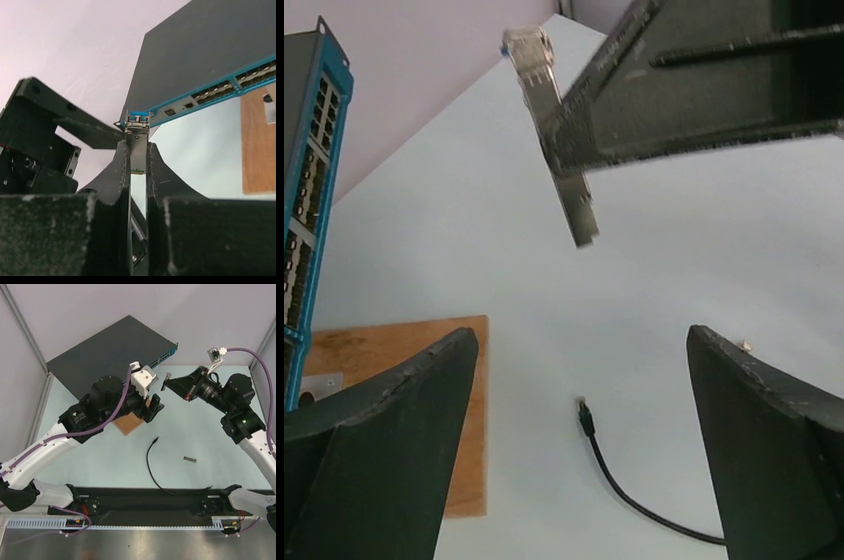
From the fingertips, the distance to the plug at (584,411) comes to 36.8cm.
